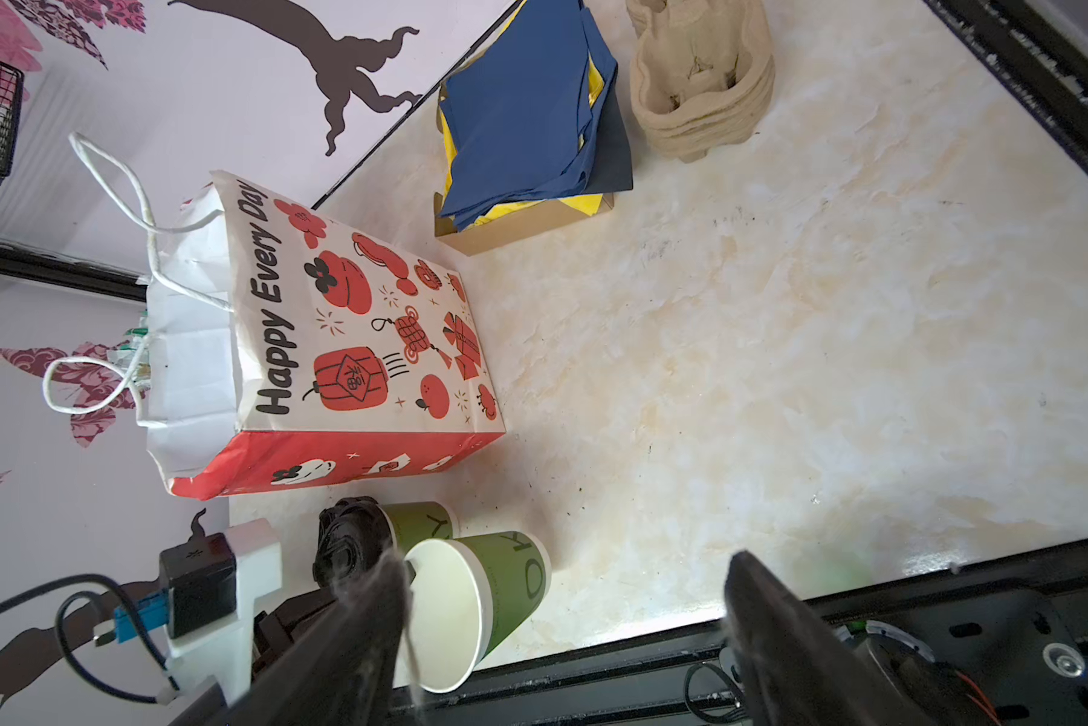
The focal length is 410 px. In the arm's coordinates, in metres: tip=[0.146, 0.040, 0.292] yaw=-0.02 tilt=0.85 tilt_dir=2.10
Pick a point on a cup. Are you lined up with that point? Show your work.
Cup: pixel (481, 581)
Spot straight below the gripper: (738, 482)
Error right in the image ≈ -0.149 m
Error up in the image ≈ -0.056 m
Image right, in the arm's axes = (cos(yaw), sin(yaw)) = (cos(-0.02), sin(-0.02)) = (1.000, -0.020)
Image up, in the arm's axes = (-sin(yaw), cos(yaw)) = (0.020, 1.000)
Move = error right × image right + error up × image up = -0.149 × (1.000, -0.020) + (-0.056) × (0.020, 1.000) = (-0.150, -0.053) m
Goal = tip + move = (0.146, 0.040) + (-0.150, -0.053) = (-0.004, -0.013) m
Length of the move = √((-0.150)² + (-0.053)²) = 0.159 m
Lined up (within 0.02 m)? 0.159 ≥ 0.02, so no
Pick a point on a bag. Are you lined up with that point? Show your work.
Bag: pixel (312, 384)
Spot straight below the gripper: (738, 482)
Error right in the image ≈ -0.226 m
Error up in the image ≈ 0.064 m
Image right, in the arm's axes = (cos(yaw), sin(yaw)) = (cos(-0.02), sin(-0.02)) = (1.000, -0.020)
Image up, in the arm's axes = (-sin(yaw), cos(yaw)) = (0.020, 1.000)
Move = error right × image right + error up × image up = -0.226 × (1.000, -0.020) + 0.064 × (0.020, 1.000) = (-0.225, 0.069) m
Goal = tip + move = (0.146, 0.040) + (-0.225, 0.069) = (-0.079, 0.109) m
Length of the move = √((-0.225)² + 0.069²) = 0.235 m
Lined up (within 0.02 m)? 0.235 ≥ 0.02, so no
